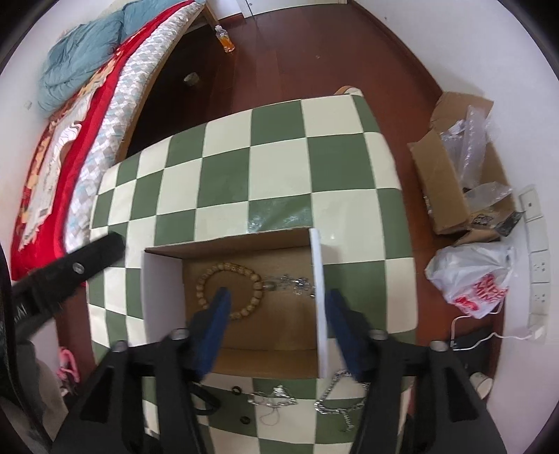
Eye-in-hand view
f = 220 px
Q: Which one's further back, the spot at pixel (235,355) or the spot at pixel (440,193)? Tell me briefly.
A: It would be the spot at pixel (440,193).
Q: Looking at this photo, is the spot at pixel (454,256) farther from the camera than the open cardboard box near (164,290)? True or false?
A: true
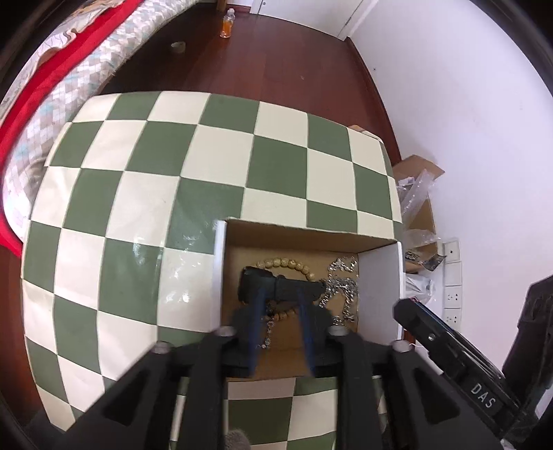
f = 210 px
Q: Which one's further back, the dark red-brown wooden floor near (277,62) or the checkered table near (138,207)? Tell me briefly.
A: It would be the dark red-brown wooden floor.
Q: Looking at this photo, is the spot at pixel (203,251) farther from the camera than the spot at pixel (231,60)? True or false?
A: false
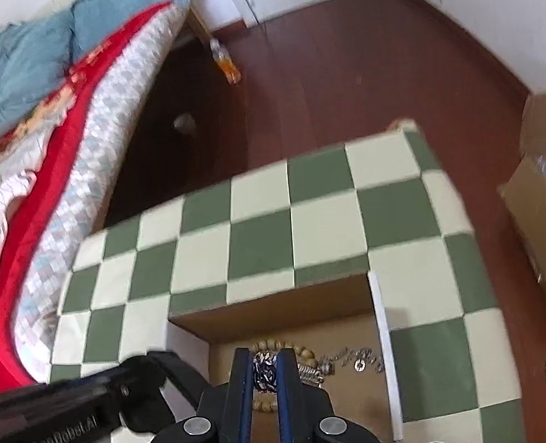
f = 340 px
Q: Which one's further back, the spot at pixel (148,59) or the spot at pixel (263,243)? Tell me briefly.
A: It would be the spot at pixel (148,59).
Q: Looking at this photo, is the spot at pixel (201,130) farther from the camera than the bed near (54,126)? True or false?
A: true
